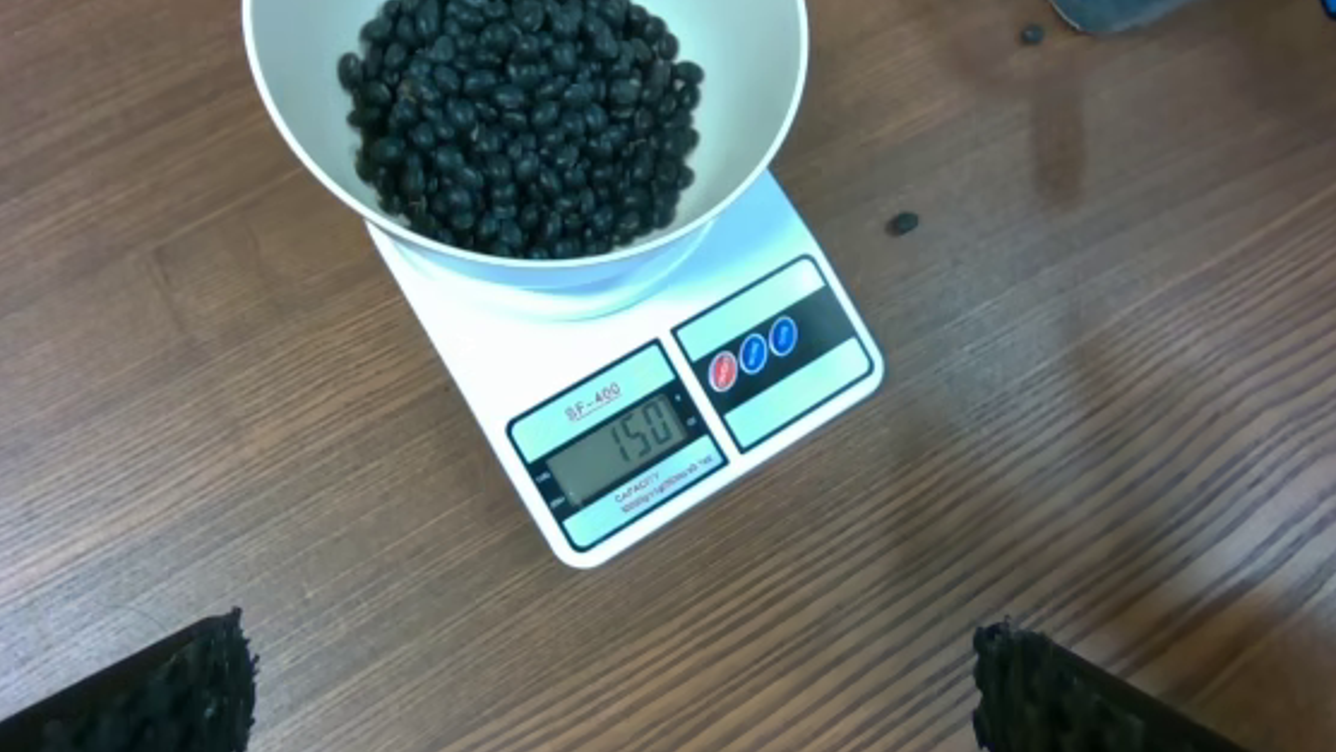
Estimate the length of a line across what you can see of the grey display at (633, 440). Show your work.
Real size ≈ 5.1 cm
Edge pixels: (561, 484), (676, 415)
Apparent size = √((676 - 561)² + (484 - 415)²) = 134 px
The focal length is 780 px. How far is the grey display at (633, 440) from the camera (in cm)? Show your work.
Depth = focal length · real size / apparent size = 780 · 5.1 / 134 = 29.7 cm
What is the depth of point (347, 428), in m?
0.299
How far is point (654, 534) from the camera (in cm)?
30.7
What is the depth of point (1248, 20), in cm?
40.0
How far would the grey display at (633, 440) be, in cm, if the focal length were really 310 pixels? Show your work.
Depth = focal length · real size / apparent size = 310 · 5.1 / 134 = 11.8 cm
